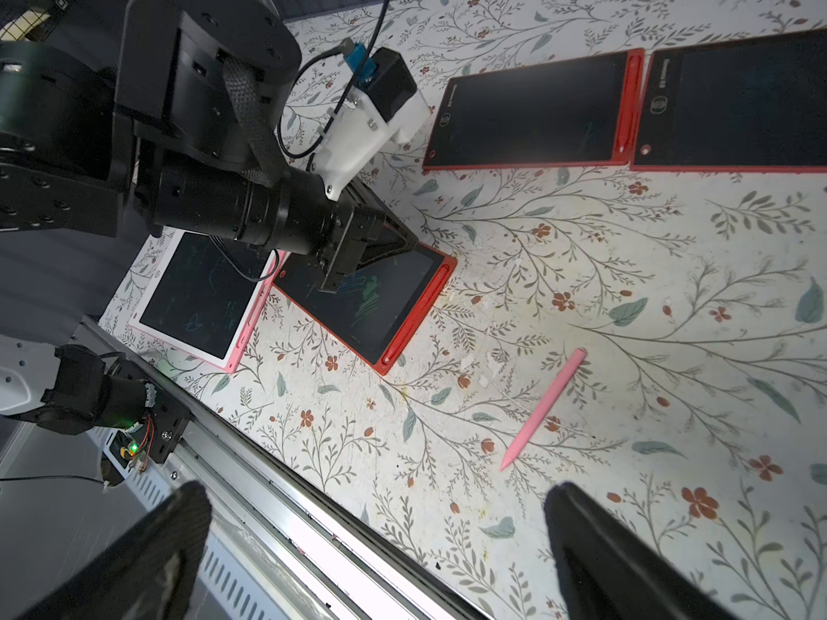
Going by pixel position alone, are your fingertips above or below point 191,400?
below
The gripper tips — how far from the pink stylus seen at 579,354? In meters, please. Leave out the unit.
0.268
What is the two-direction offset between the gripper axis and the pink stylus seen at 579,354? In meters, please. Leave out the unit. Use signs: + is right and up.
(0.169, -0.083)
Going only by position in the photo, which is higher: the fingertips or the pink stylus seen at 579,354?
the pink stylus seen at 579,354
